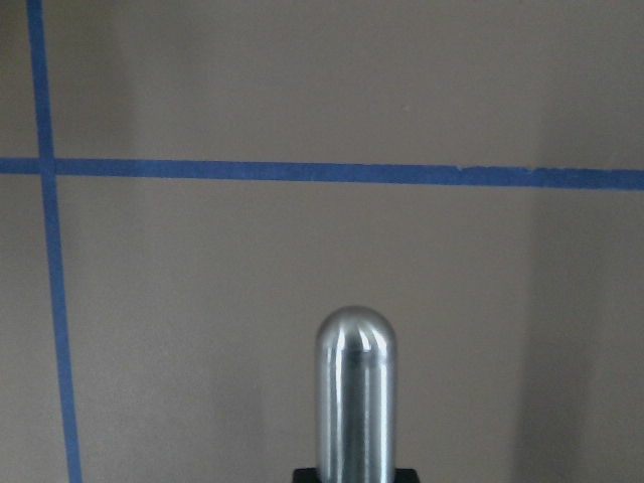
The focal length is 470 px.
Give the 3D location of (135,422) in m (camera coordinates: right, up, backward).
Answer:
(-0.125, -0.119, -0.312)

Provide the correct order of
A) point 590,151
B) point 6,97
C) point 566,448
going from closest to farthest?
point 590,151 < point 566,448 < point 6,97

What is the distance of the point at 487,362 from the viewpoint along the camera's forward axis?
26.0 centimetres

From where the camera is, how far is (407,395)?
271 mm

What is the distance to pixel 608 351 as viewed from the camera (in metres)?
0.248

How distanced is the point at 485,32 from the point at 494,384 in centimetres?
18.7

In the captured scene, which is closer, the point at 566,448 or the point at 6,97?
the point at 566,448

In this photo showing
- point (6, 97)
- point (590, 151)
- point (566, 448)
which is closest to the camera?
point (590, 151)

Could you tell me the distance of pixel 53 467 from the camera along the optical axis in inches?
13.08

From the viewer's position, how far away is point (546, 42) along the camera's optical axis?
0.759ft

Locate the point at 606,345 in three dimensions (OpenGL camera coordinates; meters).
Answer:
(0.151, -0.054, -0.248)

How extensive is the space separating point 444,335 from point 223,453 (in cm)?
16.2

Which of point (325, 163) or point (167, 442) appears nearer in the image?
point (325, 163)

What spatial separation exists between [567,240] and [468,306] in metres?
0.061

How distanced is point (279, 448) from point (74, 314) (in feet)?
0.522

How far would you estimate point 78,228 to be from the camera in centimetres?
29.6

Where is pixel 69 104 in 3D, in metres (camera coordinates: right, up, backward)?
(-0.154, 0.085, -0.284)

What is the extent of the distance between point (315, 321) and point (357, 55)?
0.493ft

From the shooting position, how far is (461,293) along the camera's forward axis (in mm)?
257

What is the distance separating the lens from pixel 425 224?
256mm

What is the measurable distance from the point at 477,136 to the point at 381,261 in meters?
0.083

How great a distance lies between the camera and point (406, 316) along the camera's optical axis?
0.265 meters
